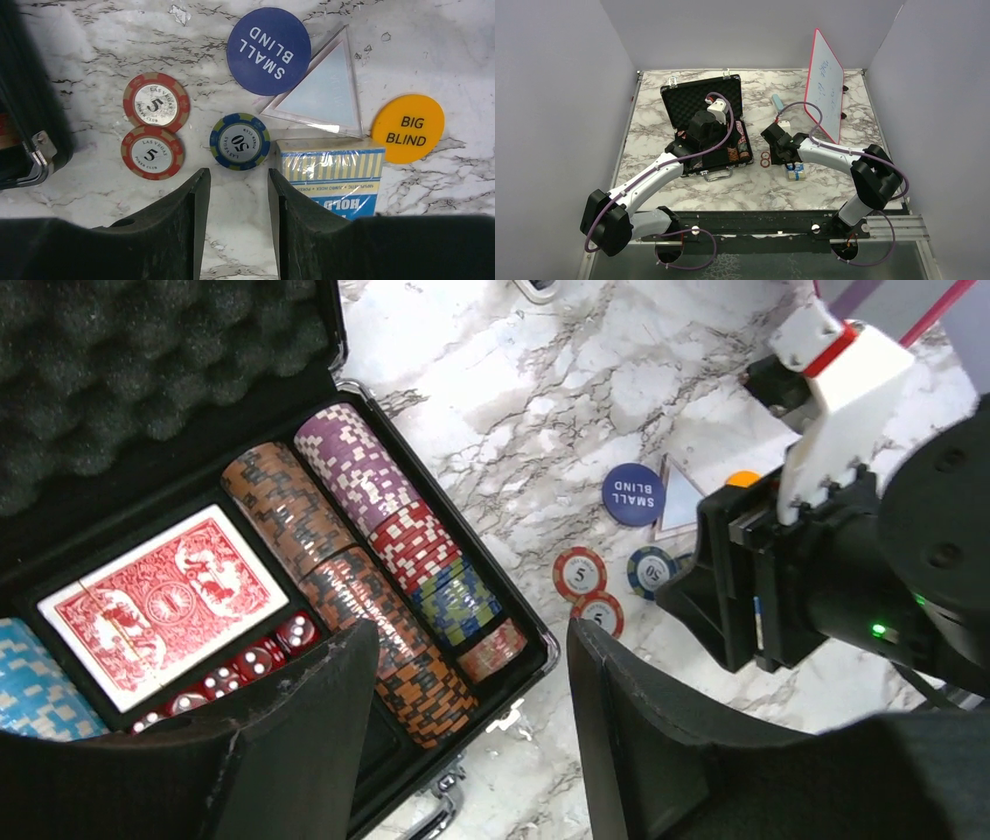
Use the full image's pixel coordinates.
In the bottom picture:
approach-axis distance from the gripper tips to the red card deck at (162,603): 0.067m
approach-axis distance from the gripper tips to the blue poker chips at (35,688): 0.019m
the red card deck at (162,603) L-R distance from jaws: left: 0.160m
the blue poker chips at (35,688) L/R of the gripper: left
